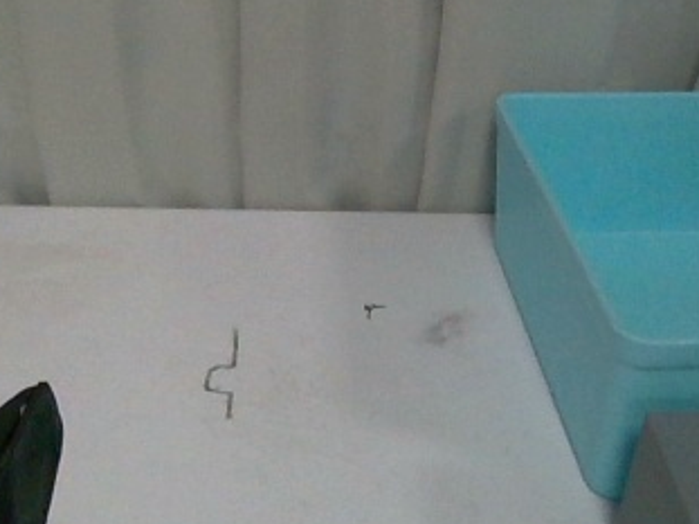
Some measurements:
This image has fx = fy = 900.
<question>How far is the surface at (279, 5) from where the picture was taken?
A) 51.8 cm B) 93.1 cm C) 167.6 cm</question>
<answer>A</answer>
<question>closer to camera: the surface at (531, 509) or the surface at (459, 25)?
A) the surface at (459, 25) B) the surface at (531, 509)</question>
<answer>B</answer>
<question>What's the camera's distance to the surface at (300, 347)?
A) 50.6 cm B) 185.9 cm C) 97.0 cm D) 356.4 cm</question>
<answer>A</answer>
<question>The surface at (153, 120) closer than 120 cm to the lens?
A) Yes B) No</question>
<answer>A</answer>
